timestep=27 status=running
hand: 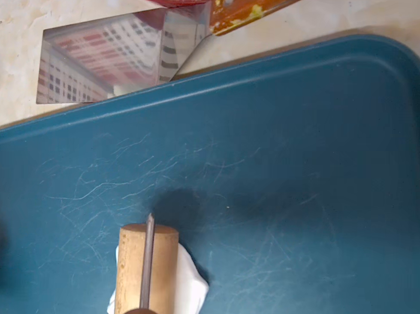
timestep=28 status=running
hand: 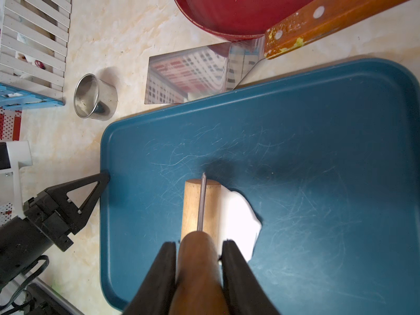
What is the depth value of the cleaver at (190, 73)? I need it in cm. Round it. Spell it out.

twenty-three centimetres

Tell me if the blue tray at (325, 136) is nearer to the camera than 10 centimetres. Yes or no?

no

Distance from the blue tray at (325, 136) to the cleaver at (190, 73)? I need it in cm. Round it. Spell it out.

seventeen centimetres

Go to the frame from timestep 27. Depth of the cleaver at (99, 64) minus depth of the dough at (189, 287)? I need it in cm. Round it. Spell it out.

six centimetres

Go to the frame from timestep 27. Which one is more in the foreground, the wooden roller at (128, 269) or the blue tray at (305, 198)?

the wooden roller

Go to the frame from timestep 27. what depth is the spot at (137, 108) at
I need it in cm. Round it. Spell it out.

twenty-three centimetres

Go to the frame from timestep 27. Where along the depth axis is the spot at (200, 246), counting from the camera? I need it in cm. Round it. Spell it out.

twenty centimetres

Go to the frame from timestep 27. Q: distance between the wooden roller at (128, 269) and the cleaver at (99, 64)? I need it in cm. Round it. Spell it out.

seventeen centimetres

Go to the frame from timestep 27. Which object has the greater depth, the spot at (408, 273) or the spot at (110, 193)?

the spot at (110, 193)

